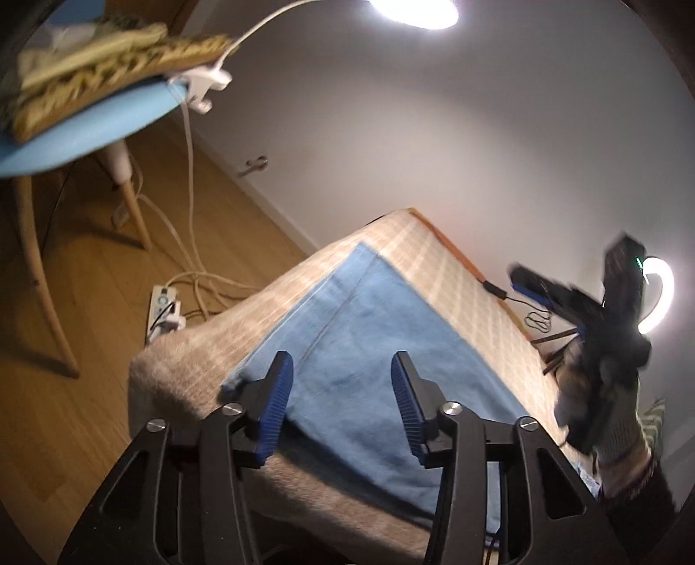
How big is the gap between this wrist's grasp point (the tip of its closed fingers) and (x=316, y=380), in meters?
0.05

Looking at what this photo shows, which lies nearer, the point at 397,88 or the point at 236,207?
the point at 397,88

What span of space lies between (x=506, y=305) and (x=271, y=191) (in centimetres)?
74.6

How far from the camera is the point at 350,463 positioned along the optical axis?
0.14 meters

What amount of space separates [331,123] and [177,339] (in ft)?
2.16

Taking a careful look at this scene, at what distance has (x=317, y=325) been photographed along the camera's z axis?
0.20 meters

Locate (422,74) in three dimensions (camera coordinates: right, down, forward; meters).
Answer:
(0.187, -0.501, 0.462)

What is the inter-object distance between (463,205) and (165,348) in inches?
24.62

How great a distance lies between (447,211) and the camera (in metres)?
0.59

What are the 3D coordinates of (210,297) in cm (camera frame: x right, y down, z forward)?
(-28.5, 2.0, 53.2)

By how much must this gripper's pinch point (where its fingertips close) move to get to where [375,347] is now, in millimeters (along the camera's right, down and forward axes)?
(27, 14, 84)

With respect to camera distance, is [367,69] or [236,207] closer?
[367,69]

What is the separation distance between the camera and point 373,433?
0.16 meters

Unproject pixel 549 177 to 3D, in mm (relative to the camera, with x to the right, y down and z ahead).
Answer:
(469, -251, 434)

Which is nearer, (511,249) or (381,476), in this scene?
(381,476)

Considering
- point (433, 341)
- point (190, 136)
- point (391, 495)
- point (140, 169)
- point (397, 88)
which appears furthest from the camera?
point (190, 136)

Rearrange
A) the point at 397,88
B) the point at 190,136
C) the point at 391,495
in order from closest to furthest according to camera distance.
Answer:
the point at 391,495, the point at 397,88, the point at 190,136

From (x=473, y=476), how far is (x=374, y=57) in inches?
29.88

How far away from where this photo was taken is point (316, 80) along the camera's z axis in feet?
1.87

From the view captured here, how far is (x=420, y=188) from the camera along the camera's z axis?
0.60m

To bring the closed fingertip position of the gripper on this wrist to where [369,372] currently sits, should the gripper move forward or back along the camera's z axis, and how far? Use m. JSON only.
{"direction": "forward", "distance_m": 0.063}

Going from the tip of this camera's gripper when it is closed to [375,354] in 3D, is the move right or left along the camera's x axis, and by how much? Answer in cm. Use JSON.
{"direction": "right", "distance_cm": 2.7}

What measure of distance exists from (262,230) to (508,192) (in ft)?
2.20

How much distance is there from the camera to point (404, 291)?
0.994ft

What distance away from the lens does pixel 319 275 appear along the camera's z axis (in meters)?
0.26

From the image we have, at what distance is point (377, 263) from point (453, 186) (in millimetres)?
388

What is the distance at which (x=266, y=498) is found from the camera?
0.417 feet
